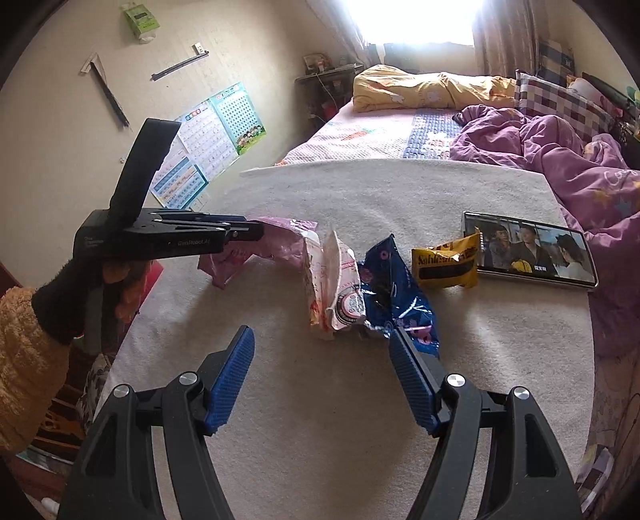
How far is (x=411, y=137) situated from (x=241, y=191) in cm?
99.4

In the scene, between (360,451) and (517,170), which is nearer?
(360,451)

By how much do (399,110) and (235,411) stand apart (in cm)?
167.4

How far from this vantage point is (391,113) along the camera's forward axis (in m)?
1.251

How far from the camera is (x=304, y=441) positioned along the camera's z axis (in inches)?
5.79

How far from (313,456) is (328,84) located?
300.2 cm

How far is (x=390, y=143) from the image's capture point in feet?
3.392

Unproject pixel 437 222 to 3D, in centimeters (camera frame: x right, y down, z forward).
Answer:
(12.1, -4.9, 23.0)

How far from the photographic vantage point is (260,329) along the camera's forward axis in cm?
21.9

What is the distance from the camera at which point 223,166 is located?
170.0 cm

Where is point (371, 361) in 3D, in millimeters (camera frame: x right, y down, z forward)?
(38, 68, 172)

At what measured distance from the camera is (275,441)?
0.497 feet

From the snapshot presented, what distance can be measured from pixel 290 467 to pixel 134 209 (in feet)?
0.719

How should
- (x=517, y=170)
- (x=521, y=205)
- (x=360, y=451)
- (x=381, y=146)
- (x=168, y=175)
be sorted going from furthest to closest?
(x=168, y=175) > (x=381, y=146) > (x=517, y=170) > (x=521, y=205) > (x=360, y=451)

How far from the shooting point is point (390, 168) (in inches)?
12.19

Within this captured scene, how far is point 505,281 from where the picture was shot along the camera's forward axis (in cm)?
16.9

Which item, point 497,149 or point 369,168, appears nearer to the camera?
point 369,168

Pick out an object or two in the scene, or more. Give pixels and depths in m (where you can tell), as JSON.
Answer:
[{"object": "phone", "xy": [532, 248]}, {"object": "yellow wrapper", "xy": [448, 264], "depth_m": 0.161}, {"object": "white snack bag", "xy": [340, 288], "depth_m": 0.177}, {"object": "pink wrapper", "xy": [280, 240], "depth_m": 0.239}, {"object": "blue wrapper", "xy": [396, 296], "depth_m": 0.169}]
